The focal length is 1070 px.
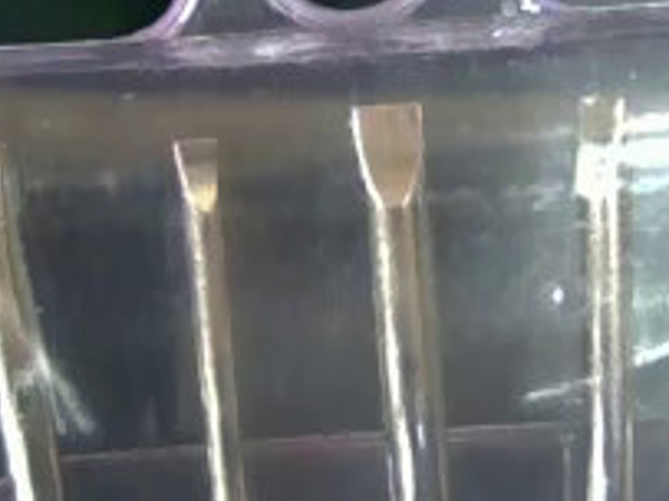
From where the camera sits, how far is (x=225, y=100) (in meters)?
0.062

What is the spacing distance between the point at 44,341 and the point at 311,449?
1.7cm

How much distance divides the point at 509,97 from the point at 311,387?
0.021 meters

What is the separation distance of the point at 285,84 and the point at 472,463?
0.026 meters

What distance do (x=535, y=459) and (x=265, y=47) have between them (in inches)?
1.18

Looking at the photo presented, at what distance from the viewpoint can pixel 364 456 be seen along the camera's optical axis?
66 mm

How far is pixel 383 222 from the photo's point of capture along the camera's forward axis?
0.063 metres

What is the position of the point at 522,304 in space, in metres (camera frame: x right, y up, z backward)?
(0.011, -0.003, -0.064)

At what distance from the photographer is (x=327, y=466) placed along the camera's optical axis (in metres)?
0.066

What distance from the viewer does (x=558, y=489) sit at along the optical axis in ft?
0.218

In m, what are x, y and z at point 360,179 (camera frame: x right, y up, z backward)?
(0.002, 0.004, -0.062)

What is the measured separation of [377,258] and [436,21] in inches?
0.63

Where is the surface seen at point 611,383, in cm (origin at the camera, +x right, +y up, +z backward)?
(1.7, -0.8, -6.5)

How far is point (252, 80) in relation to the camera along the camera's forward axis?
6.2cm

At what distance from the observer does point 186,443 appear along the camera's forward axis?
0.066m

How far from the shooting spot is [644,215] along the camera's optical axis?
0.063m

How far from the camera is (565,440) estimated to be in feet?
0.216
